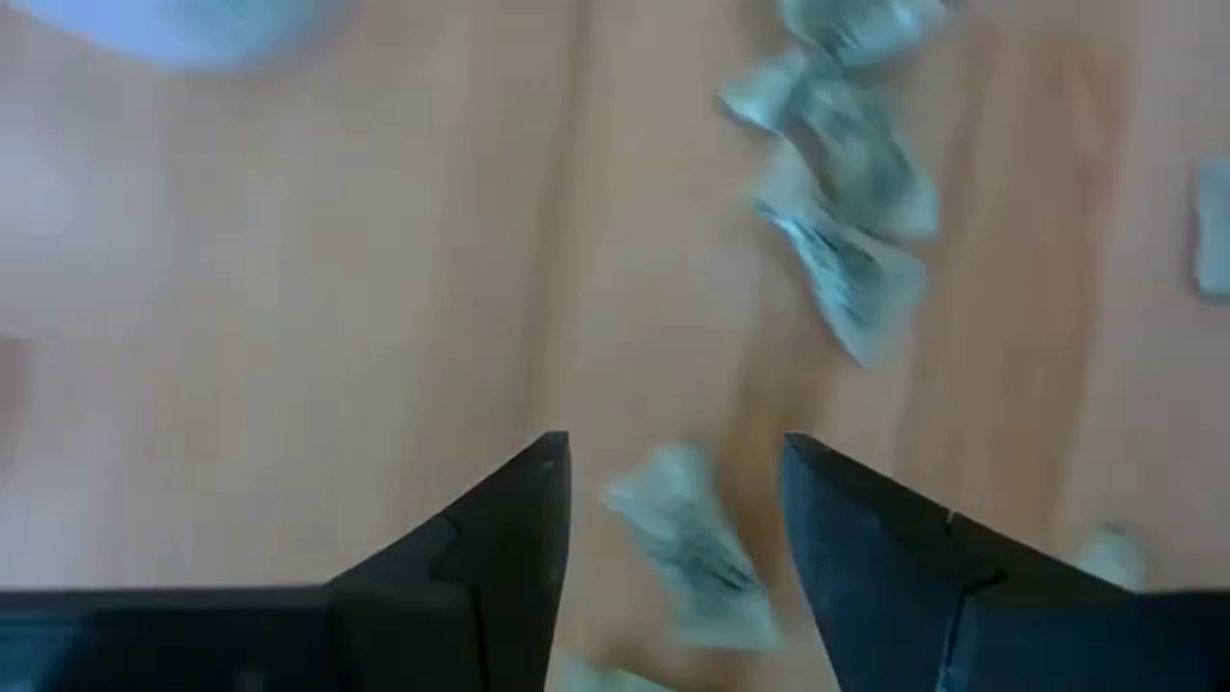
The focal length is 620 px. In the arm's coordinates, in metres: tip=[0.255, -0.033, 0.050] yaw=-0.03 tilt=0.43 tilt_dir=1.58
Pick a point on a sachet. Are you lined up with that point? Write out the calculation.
Sachet: pixel (687, 550)
Where the gripper would land: (664, 441)
Offset right in the picture: about 0.005 m
Offset up in the picture: about -0.029 m
Picture right, in the arm's axes = (cos(yaw), sin(yaw)) = (cos(-0.03), sin(-0.03)) = (1.000, -0.030)
Picture up, in the arm's axes = (-sin(yaw), cos(yaw)) = (0.030, 1.000)
Move = offset right * picture right + offset up * picture up = 0.005 * (1.000, -0.030) + (-0.029) * (0.030, 1.000) = (0.004, -0.029) m
New position = tip + move = (0.255, -0.033) + (0.004, -0.029) = (0.259, -0.062) m
Length of the move = sqrt(0.004^2 + (-0.029)^2) = 0.029 m
Lined up (within 0.02 m)? 0.029 >= 0.02, so no
